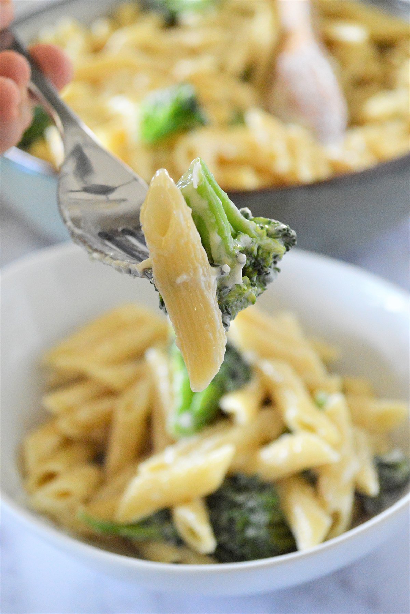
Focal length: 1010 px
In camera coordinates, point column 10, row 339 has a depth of 13 inches.
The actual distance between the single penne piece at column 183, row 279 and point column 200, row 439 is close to 4 inches.
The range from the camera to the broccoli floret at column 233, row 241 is 9 inches.
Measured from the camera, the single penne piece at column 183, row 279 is 9 inches away.
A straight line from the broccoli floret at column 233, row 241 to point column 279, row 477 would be 4 inches long.
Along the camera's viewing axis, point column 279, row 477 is 12 inches out.
